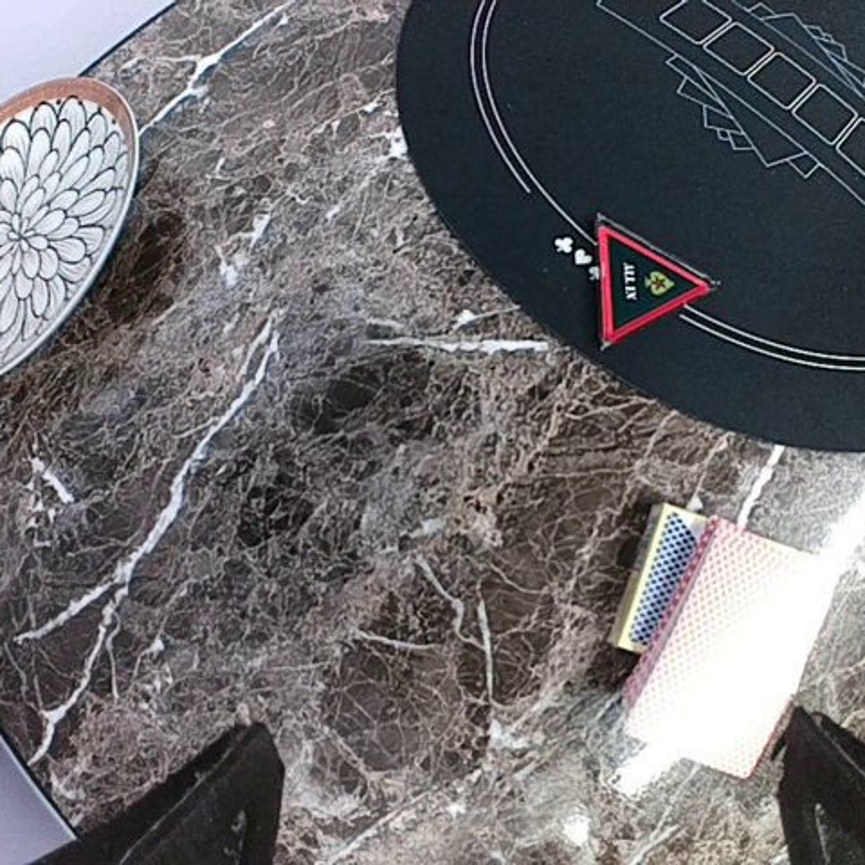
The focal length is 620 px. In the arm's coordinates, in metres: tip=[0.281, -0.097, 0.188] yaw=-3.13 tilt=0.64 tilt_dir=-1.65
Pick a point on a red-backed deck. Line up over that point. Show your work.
Red-backed deck: at (728, 640)
Spot straight below the gripper: (501, 642)
Offset right in the image ~ 0.092 m
Offset up in the image ~ -0.001 m
Image right, in the arm's axes = (cos(yaw), sin(yaw)) = (cos(-3.13), sin(-3.13)) = (-1.000, -0.012)
Image up, in the arm's axes = (-sin(yaw), cos(yaw)) = (0.012, -1.000)
Move = offset right * image right + offset up * image up = 0.092 * (-1.000, -0.012) + (-0.001) * (0.012, -1.000) = (-0.092, 0.000) m
Target = tip + move = (0.281, -0.097) + (-0.092, 0.000) = (0.189, -0.097) m
Length of the move = sqrt((-0.092)**2 + 0.000**2) = 0.092 m
Lined up already (within 0.02 m)? 0.092 >= 0.02, so no
